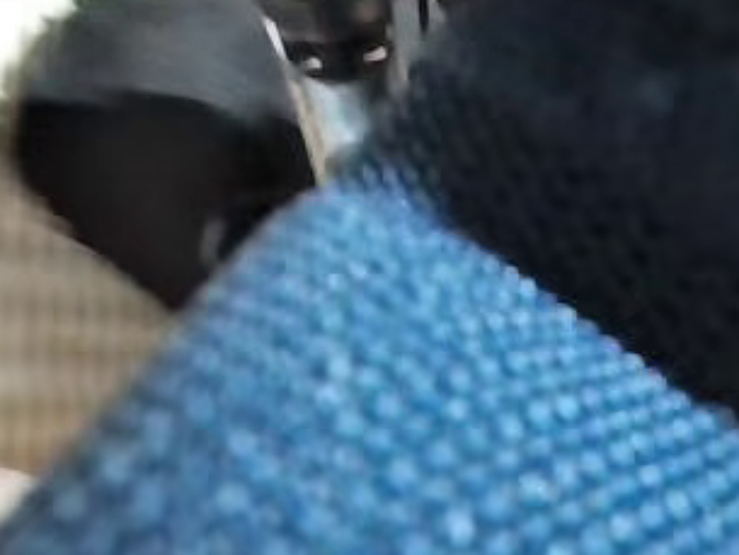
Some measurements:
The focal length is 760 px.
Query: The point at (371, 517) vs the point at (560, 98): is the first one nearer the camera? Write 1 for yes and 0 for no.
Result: 1
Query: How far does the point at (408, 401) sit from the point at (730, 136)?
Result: approx 3.9 cm
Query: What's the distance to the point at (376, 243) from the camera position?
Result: Somewhere near 7.0 cm.
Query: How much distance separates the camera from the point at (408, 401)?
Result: Close to 5.7 cm.
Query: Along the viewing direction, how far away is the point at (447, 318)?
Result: About 6.5 cm.
